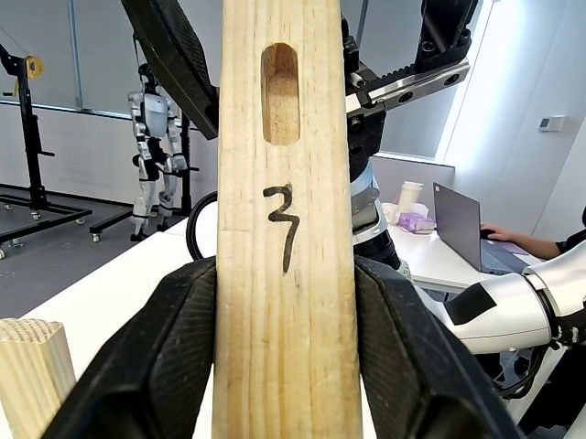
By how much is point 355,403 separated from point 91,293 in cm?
64.8

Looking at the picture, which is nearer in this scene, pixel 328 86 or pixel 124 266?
pixel 328 86

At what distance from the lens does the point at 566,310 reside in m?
0.27

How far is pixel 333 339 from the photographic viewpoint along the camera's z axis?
3.04 inches

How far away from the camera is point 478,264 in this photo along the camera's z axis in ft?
2.88

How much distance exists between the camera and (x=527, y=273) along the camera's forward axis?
0.984ft

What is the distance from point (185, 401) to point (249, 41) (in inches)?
4.22

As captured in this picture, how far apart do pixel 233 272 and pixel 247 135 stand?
0.04 metres

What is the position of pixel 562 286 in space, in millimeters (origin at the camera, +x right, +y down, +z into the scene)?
(265, 46, 271)

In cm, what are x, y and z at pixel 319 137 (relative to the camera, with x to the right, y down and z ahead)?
(0.8, -3.2, 8.8)

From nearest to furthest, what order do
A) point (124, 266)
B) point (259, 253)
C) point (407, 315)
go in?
point (407, 315), point (259, 253), point (124, 266)

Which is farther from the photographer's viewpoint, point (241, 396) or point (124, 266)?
point (124, 266)

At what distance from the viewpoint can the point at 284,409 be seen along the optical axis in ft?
0.25

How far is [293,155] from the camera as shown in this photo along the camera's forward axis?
87 mm

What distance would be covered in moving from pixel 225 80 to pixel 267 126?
2.0 centimetres

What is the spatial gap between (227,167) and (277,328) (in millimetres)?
51

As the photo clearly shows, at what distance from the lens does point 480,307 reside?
292mm

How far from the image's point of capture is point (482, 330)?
0.29 m

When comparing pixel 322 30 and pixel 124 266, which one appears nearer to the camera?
pixel 322 30

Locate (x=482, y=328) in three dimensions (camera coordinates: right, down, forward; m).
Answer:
(0.195, 0.092, 0.287)

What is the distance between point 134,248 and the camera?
74.3cm

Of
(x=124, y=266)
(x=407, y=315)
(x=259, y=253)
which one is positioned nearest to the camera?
(x=407, y=315)

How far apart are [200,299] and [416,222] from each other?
1177 mm
